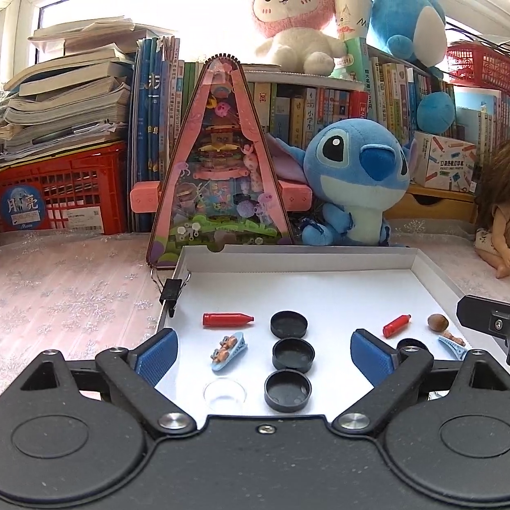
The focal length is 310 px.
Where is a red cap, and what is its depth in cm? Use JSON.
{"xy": [227, 320], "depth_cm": 26.5}
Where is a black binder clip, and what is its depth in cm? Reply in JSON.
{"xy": [172, 292], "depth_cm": 25.4}
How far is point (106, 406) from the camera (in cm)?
5.8
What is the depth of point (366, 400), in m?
0.066
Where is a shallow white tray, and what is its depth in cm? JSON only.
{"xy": [301, 260], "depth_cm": 35.5}
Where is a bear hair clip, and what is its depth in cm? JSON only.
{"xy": [229, 351], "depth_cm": 22.7}
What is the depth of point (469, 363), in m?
0.077
